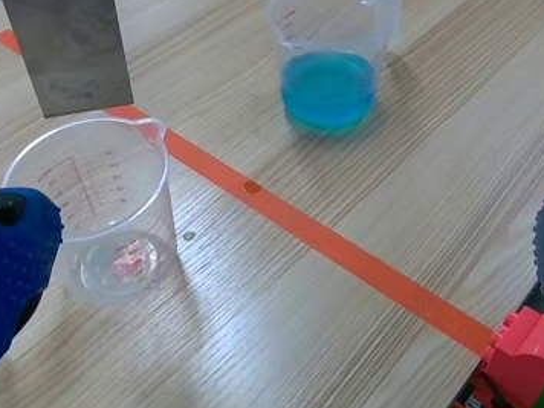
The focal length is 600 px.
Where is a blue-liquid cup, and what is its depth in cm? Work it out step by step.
Pixel: (335, 25)
Edge pixels: (281, 59), (387, 45)
Apparent size = √((387 − 281)² + (59 − 45)²) = 107 px
Real size ≈ 7.9 cm
Distance = focal length × real size / apparent size = 600 × 7.9 / 107 = 44.3 cm
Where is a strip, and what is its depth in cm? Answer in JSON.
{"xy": [407, 292], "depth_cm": 36.5}
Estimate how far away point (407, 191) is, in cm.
42.2
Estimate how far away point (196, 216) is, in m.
0.419
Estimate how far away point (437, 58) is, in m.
0.529
